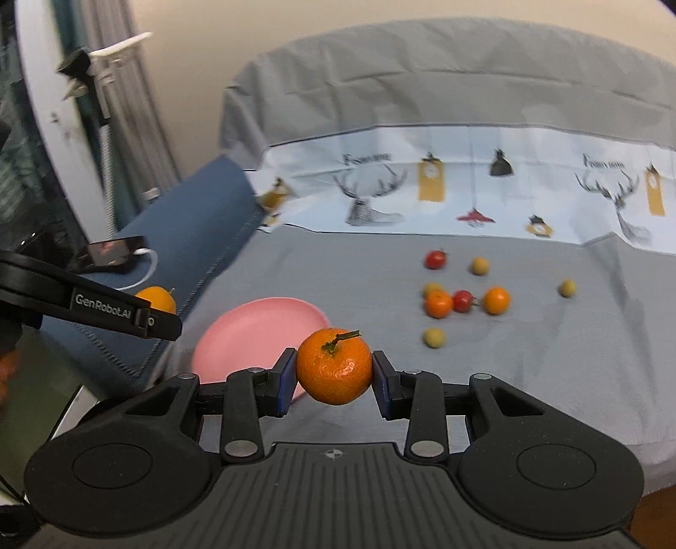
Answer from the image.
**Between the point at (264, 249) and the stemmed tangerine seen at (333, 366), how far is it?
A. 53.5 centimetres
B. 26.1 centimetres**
A

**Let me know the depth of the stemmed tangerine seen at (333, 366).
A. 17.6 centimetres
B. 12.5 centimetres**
B

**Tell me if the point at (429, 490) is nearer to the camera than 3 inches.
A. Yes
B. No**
A

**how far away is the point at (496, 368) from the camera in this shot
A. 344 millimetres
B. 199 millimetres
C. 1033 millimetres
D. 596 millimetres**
A

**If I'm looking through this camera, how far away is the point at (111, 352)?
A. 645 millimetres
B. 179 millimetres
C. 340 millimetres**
C

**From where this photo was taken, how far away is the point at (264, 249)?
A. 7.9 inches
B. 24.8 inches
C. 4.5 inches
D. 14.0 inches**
B

